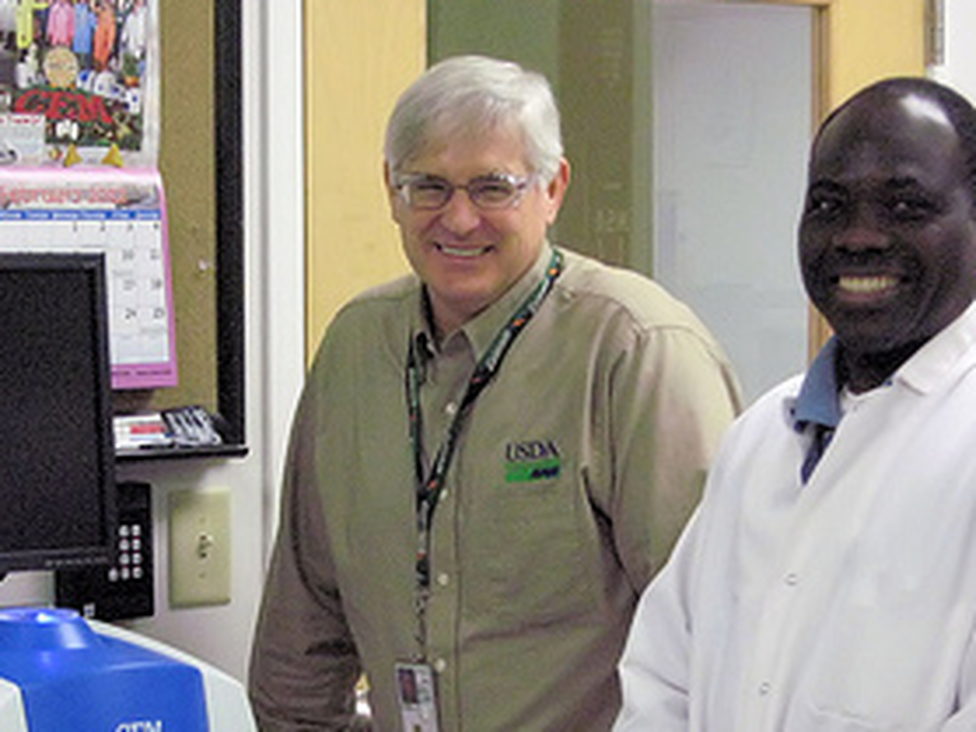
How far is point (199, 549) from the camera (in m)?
2.900
